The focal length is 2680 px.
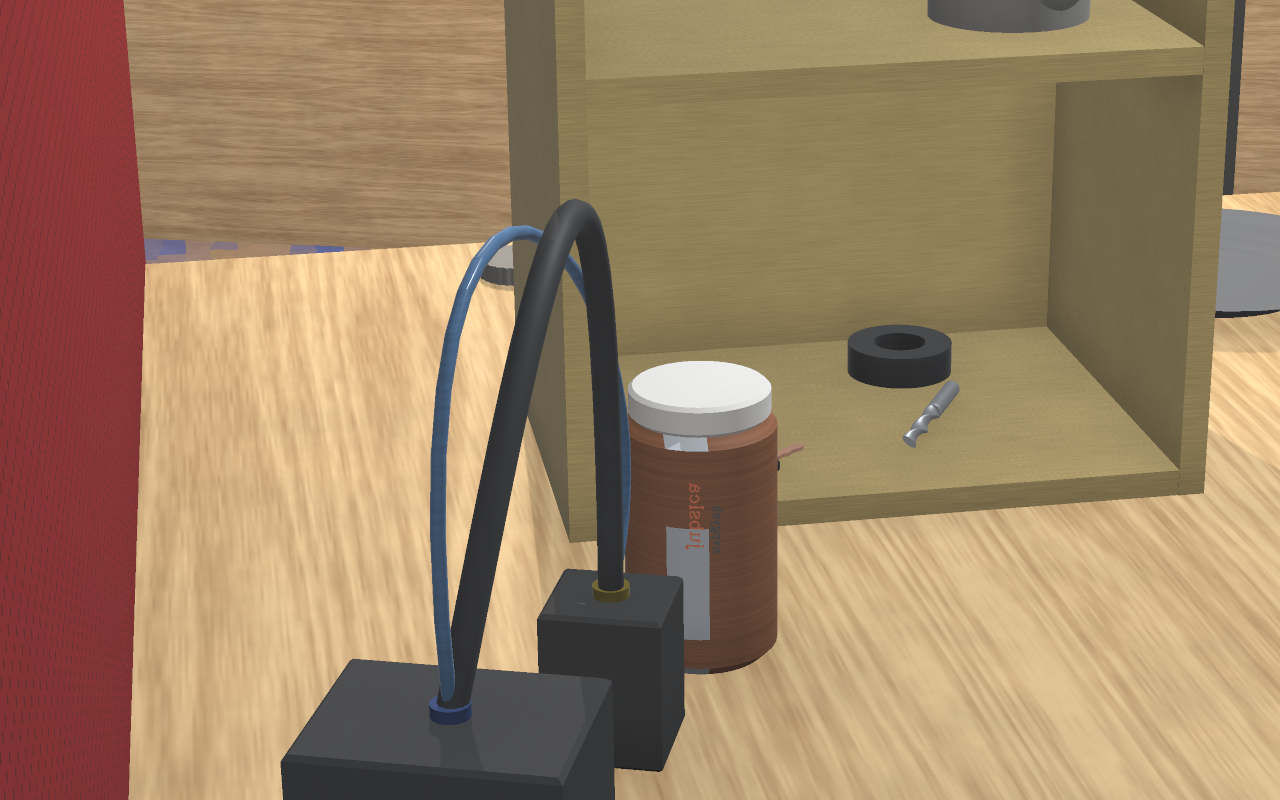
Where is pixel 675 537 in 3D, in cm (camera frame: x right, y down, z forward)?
(1.7, 6.5, 126.8)

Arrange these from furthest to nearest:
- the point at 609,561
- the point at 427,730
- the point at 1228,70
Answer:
the point at 1228,70 > the point at 609,561 > the point at 427,730

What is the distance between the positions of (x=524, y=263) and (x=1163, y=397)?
0.38 metres

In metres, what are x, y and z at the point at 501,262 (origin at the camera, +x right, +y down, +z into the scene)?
(-0.097, -0.096, 1.877)

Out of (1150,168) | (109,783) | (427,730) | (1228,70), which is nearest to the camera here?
(427,730)

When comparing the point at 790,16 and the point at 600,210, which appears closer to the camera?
the point at 790,16

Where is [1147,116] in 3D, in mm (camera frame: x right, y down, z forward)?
(285, -159, 1503)

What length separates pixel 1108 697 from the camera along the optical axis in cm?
126.8

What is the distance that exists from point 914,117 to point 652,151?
165 millimetres

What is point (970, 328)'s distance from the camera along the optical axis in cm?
171.5

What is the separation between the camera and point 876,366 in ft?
5.32

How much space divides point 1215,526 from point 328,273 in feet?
2.34

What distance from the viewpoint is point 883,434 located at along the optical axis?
1.55 meters

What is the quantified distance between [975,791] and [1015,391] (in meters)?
0.47

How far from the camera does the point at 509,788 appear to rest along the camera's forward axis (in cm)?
90.4

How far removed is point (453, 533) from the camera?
1.46 metres

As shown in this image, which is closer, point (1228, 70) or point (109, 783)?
point (109, 783)

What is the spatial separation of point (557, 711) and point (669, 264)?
749 mm

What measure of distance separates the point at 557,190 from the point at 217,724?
0.33 meters

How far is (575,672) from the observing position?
1196mm

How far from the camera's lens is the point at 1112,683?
128.2cm

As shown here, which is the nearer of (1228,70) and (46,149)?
(46,149)

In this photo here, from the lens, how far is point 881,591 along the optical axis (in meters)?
1.38
